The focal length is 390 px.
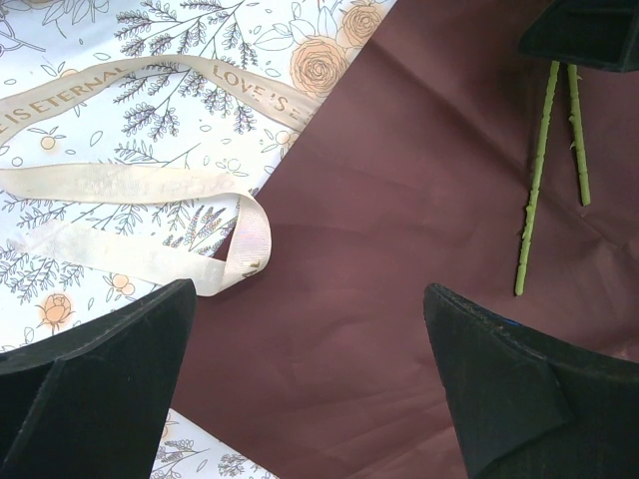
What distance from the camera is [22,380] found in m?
0.062

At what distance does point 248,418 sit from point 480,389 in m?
0.209

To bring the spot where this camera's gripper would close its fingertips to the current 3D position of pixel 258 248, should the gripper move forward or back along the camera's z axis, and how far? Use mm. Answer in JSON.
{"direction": "forward", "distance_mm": 100}

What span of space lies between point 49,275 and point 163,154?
10.8 cm

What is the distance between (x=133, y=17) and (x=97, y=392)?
0.804 feet

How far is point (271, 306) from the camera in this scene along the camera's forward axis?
26.5 cm

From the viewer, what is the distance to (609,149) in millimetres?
280

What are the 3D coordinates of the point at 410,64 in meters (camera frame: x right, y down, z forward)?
(0.067, -0.120, 0.261)

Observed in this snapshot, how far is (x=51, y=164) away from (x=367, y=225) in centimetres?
20.7

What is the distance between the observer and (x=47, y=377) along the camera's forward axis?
0.067m

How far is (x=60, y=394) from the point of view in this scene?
0.232 feet

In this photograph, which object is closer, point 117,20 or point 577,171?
point 117,20

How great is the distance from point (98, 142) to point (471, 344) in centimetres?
24.6

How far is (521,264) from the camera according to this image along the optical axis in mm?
281

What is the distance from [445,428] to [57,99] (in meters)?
0.345

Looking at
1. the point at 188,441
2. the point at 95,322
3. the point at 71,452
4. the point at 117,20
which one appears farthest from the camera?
the point at 188,441

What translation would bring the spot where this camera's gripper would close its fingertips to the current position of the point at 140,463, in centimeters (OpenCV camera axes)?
(-4.5, 4.1, -4.5)

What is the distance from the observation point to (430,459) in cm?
28.5

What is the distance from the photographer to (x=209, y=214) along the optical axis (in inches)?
10.10

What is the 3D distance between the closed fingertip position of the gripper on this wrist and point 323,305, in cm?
12.2

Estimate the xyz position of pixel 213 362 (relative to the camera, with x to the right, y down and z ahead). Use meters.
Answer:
(-0.067, 0.081, 0.264)

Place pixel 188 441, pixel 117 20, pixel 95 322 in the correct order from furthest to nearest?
pixel 188 441
pixel 117 20
pixel 95 322

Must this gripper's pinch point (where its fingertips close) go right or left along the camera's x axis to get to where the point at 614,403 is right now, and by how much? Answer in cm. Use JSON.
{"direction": "right", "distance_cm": 4.5}

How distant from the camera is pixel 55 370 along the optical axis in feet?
0.228

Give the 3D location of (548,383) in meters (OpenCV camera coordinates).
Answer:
(0.044, 0.026, 0.072)

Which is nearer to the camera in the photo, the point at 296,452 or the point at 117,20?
the point at 117,20

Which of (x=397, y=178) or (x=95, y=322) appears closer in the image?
(x=95, y=322)
